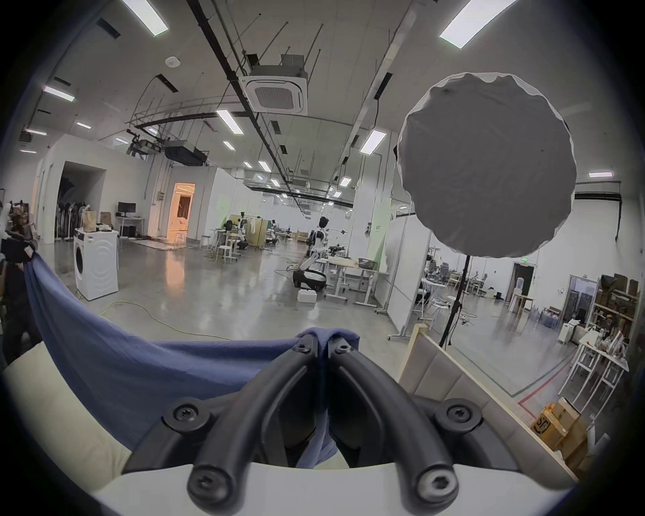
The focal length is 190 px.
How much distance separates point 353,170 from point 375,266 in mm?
4409

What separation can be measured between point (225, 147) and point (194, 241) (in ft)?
12.576

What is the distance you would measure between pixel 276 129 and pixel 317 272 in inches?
212.88

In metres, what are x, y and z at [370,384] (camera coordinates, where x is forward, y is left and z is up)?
(0.062, -0.018, -0.049)

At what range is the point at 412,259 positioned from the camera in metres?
2.608

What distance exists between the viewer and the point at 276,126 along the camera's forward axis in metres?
5.563

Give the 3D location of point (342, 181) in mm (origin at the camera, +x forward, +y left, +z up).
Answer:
(6697, -724, 2829)

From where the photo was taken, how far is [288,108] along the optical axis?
2623mm

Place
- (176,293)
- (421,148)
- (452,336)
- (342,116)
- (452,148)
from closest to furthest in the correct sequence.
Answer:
(452,148) → (421,148) → (176,293) → (452,336) → (342,116)

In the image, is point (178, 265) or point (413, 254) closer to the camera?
point (413, 254)

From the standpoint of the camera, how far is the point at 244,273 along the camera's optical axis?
14.161 feet

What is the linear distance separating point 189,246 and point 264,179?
3944 millimetres

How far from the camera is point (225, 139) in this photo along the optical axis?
570.1cm

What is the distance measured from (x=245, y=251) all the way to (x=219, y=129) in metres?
4.741

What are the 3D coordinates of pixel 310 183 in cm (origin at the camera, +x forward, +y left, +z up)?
(741.8, 50.3, 303.6)

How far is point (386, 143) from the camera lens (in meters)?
5.544

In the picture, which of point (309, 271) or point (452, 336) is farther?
point (309, 271)

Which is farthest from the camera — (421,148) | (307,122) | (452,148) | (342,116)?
(307,122)

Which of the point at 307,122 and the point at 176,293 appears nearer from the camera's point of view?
the point at 176,293

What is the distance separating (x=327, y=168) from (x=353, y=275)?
462.1 cm

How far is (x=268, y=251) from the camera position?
6759 millimetres

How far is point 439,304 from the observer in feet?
9.292

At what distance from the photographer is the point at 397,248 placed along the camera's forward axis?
3284 mm
